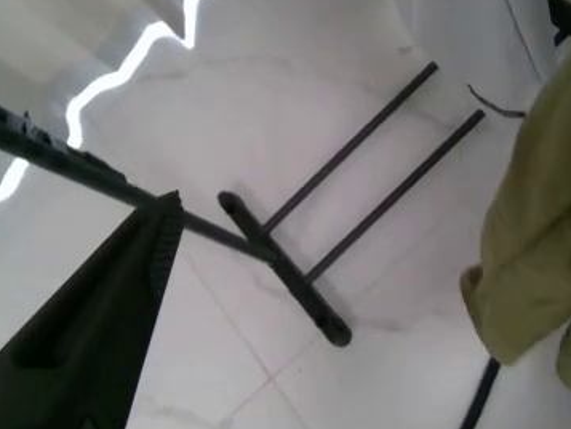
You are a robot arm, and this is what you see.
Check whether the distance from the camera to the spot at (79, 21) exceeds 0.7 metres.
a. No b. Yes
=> b
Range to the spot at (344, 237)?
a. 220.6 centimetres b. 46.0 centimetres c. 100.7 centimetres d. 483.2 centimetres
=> c
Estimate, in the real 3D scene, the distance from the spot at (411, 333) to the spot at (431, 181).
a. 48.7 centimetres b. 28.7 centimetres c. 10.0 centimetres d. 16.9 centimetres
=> b
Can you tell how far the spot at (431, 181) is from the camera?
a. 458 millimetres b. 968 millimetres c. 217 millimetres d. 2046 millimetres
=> b
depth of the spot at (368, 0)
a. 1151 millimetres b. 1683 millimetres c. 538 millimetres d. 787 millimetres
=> a
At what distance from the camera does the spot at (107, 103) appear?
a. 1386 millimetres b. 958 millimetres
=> a
